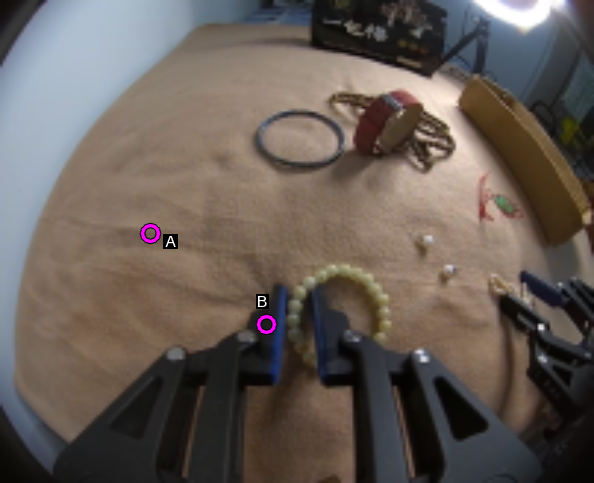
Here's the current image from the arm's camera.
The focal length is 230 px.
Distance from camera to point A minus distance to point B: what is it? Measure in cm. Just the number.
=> 4.2
